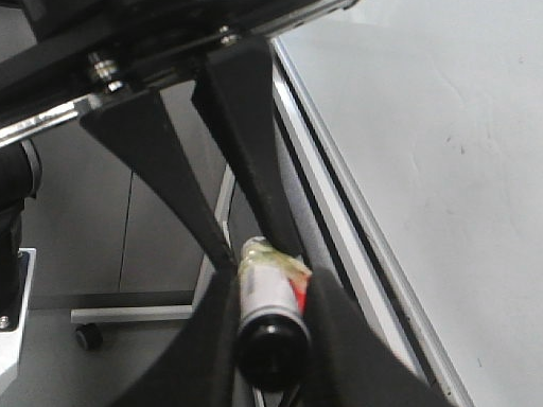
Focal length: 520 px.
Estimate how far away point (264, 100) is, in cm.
15.9
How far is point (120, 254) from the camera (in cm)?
115.1
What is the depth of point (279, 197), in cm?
16.4
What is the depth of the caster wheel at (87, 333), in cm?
122.0
